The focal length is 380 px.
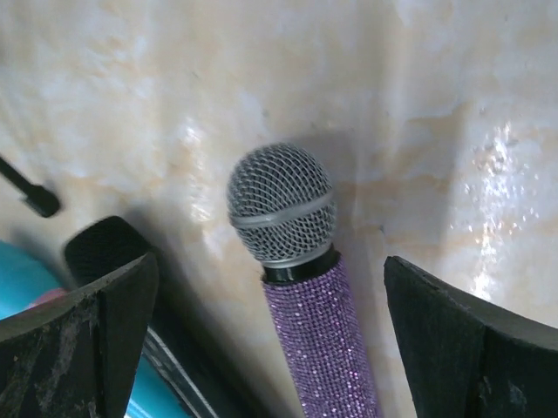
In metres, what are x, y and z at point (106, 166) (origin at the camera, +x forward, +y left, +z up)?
(0.236, 0.108, 0.027)

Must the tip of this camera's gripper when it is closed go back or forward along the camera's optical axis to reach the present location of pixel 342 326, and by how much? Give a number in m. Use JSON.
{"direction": "forward", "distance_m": 0.025}

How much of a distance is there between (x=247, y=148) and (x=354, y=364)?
0.12 metres

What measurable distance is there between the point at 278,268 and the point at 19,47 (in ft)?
0.71

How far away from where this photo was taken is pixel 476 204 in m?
0.17

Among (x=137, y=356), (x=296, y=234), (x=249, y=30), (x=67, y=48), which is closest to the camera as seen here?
(x=137, y=356)

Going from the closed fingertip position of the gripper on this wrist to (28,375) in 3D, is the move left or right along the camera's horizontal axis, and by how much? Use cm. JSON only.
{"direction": "left", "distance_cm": 4.4}

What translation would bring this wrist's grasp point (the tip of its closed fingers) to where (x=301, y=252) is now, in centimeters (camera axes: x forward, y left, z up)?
(1.4, -1.3, 0.3)

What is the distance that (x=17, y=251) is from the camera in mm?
259

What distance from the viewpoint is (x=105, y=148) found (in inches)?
9.18

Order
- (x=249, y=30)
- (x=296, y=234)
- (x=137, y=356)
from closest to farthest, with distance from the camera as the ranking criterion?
(x=137, y=356) < (x=296, y=234) < (x=249, y=30)

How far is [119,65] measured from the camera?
0.707 feet

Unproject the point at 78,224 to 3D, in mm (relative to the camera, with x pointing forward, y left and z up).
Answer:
(256, 137, -10)

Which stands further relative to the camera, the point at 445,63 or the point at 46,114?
the point at 46,114

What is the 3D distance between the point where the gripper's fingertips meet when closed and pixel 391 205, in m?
0.07

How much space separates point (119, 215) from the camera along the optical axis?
0.24 metres

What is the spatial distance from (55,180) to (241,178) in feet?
0.53

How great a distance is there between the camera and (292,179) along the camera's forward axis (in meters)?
0.16

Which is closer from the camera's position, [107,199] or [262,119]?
[262,119]

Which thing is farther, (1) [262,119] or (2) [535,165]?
(1) [262,119]

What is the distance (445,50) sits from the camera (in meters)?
0.16

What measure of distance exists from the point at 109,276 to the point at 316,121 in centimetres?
12.0

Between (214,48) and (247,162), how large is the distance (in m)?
0.07

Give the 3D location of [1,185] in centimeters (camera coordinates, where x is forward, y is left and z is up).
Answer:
(27.1, 20.1, 1.7)

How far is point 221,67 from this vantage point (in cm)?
19.7

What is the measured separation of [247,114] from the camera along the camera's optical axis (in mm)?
199

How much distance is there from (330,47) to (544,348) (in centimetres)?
15.4
